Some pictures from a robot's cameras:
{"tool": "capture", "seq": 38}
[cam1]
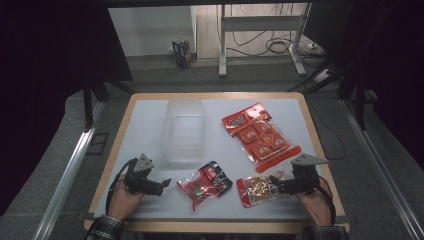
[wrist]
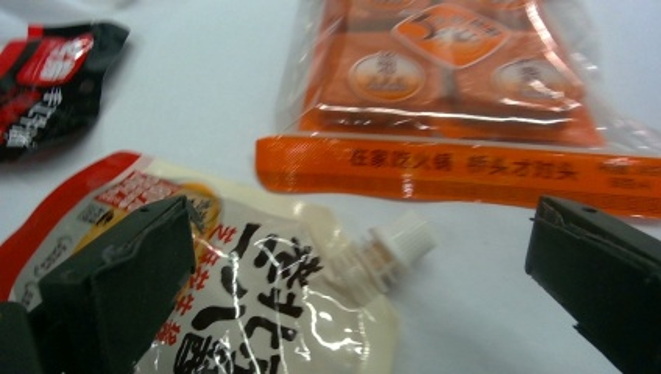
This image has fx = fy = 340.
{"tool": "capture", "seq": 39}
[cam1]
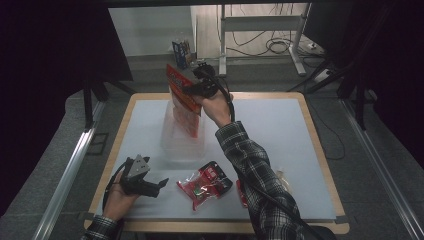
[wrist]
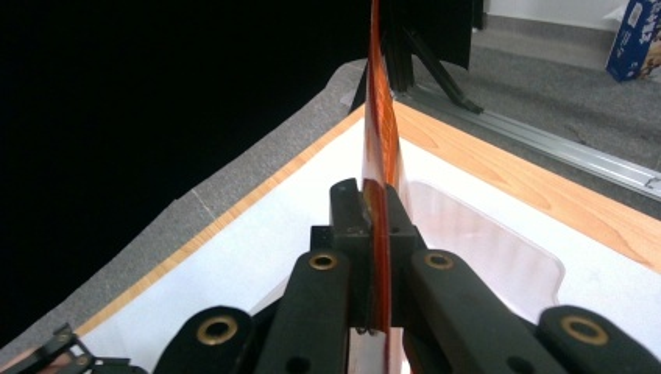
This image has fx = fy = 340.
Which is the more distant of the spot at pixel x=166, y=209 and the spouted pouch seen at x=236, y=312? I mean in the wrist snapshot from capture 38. The spouted pouch seen at x=236, y=312.
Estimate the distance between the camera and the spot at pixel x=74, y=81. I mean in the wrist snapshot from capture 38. 19.4 centimeters.
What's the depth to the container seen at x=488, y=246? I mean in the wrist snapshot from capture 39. 25.1 centimeters.
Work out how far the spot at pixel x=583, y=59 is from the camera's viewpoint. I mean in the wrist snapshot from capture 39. 130.6 centimeters.
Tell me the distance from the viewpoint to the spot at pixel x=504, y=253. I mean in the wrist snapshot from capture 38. 14.2 centimeters.
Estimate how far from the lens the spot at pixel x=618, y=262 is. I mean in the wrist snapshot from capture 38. 6.3 centimeters.
